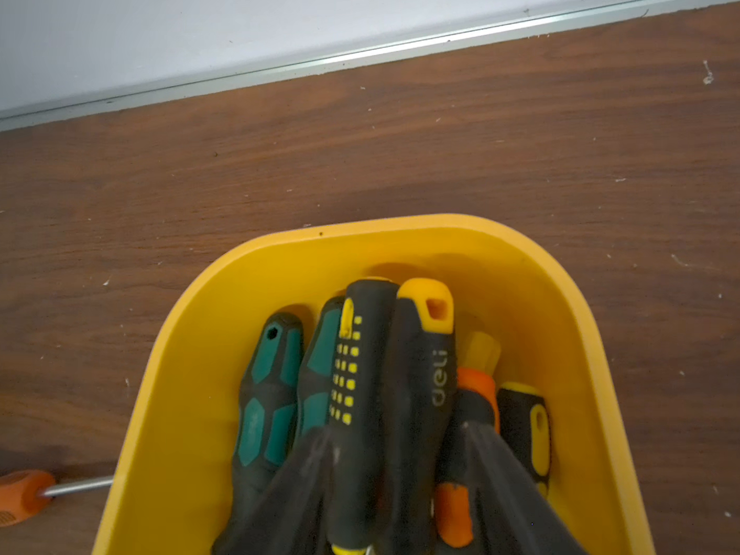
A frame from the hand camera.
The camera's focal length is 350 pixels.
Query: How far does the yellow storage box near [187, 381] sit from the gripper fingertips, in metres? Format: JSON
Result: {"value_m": 0.102}
